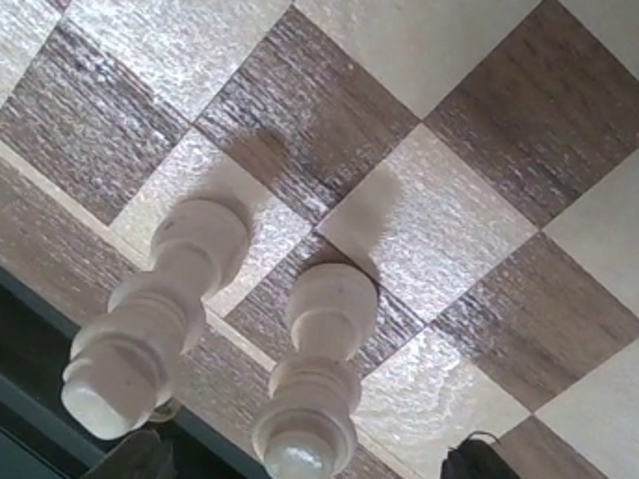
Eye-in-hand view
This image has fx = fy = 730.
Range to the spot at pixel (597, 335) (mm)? The depth is 145 millimeters.
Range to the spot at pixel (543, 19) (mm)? The depth is 120 millimeters.
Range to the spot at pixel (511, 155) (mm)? The depth is 131 millimeters.
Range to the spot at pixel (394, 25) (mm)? The depth is 124 millimeters.
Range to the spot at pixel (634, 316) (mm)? The depth is 142 millimeters.
